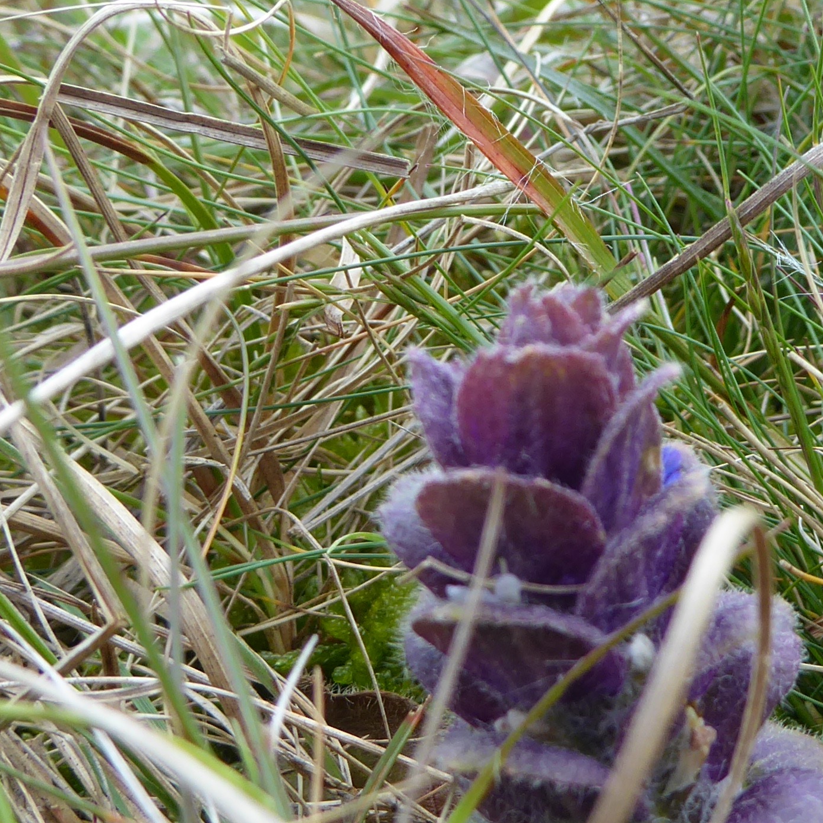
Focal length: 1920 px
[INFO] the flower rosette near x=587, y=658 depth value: 16.7 centimetres
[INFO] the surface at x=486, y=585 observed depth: 16.9 centimetres
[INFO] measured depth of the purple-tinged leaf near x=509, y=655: 17.5 centimetres
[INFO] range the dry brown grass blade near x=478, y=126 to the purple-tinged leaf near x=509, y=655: 10.7 centimetres
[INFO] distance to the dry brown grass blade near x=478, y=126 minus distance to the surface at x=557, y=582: 8.1 centimetres
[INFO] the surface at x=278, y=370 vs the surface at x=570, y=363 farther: the surface at x=278, y=370
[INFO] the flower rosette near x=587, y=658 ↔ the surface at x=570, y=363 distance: 2.6 centimetres
